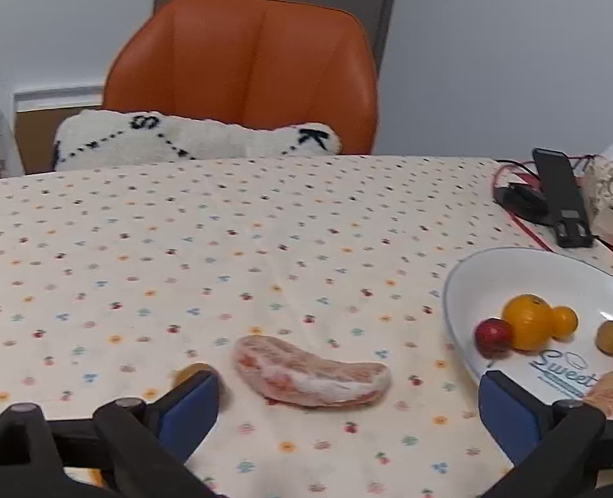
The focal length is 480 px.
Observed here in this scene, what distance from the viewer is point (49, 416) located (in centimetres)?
22.1

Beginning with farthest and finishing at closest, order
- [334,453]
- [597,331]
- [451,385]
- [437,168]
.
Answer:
1. [437,168]
2. [597,331]
3. [451,385]
4. [334,453]

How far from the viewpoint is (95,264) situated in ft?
1.109

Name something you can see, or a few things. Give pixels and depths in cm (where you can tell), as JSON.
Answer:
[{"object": "tablecloth", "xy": [97, 245], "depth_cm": 35.8}, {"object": "small brownish-orange fruit", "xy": [193, 369]}, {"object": "white plate", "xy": [523, 272], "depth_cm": 35.1}, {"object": "peeled pomelo segment", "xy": [310, 371], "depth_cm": 25.1}, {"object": "red fruit", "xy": [492, 336], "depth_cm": 28.5}]

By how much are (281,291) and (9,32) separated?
5.151ft

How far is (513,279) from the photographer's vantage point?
13.66 inches

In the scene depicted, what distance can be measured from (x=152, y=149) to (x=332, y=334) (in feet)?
1.726

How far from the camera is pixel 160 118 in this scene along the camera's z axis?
0.742 m

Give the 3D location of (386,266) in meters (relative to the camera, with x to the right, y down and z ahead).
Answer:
(0.064, 0.014, 0.384)

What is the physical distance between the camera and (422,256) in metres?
0.408

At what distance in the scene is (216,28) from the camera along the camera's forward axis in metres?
0.791

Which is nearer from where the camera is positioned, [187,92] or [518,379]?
[518,379]

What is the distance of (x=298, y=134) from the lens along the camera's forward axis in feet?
2.461

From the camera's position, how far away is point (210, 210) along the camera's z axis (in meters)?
0.426

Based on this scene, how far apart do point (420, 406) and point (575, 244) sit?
317 millimetres

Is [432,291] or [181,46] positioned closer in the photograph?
[432,291]

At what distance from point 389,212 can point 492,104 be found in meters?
1.022

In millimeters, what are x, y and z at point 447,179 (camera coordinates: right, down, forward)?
(168, -84, 558)
